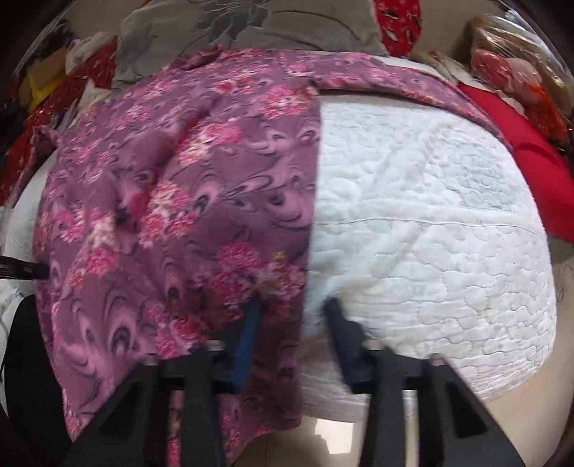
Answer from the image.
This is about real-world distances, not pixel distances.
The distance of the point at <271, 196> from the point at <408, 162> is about 0.103 m.
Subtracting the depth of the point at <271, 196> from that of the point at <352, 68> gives 0.092 m.
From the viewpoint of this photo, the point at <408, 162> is 0.136 m away.
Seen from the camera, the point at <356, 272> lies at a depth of 0.119 m.
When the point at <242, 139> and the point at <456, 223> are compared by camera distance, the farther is the point at <242, 139>.
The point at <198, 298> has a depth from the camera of 0.119 m.
